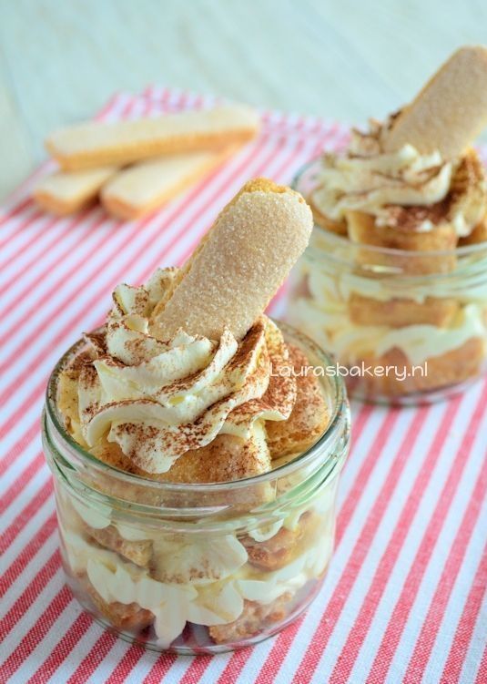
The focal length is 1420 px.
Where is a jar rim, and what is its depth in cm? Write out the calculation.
Pixel: (209, 487)
Endpoints: (62, 438), (346, 419)
Apparent size = √((346 - 62)² + (438 - 419)²) = 285 px
True size ≈ 8.2 cm
Depth = focal length × true size / apparent size = 1420 × 8.2 / 285 = 40.9 cm
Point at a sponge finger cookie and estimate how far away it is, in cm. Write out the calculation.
Pixel: (151, 136)
Endpoints: (49, 150), (258, 121)
Apparent size = √((258 - 49)² + (150 - 121)²) = 211 px
True size ≈ 10.3 cm
Depth = focal length × true size / apparent size = 1420 × 10.3 / 211 = 69.3 cm
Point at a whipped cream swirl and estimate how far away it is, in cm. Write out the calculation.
Pixel: (177, 382)
Endpoints: (80, 380), (295, 385)
Apparent size = √((295 - 80)² + (385 - 380)²) = 215 px
True size ≈ 6.1 cm
Depth = focal length × true size / apparent size = 1420 × 6.1 / 215 = 40.3 cm
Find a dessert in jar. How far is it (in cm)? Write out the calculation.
Pixel: (199, 444)
Endpoints: (170, 648), (250, 182)
Apparent size = √((250 - 170)² + (648 - 182)²) = 473 px
True size ≈ 13.6 cm
Depth = focal length × true size / apparent size = 1420 × 13.6 / 473 = 40.8 cm
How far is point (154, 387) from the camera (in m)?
0.402
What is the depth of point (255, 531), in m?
0.398
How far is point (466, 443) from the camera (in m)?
0.526
